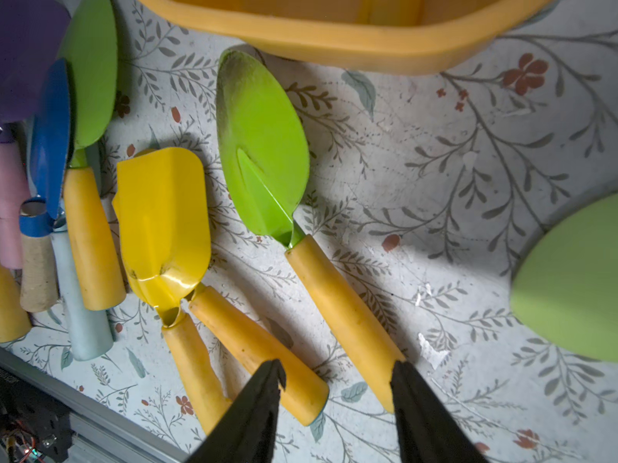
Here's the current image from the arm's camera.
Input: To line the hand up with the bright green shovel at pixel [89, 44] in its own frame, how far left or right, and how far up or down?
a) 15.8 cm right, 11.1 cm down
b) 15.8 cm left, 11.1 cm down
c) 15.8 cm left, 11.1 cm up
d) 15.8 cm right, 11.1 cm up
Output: c
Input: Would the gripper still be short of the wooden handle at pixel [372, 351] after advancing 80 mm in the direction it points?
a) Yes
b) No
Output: b
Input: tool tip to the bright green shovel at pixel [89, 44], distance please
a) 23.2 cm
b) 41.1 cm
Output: a
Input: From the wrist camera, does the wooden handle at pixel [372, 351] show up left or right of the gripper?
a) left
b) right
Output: b
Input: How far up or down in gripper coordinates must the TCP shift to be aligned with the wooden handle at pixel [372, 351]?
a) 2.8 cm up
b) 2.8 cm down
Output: b
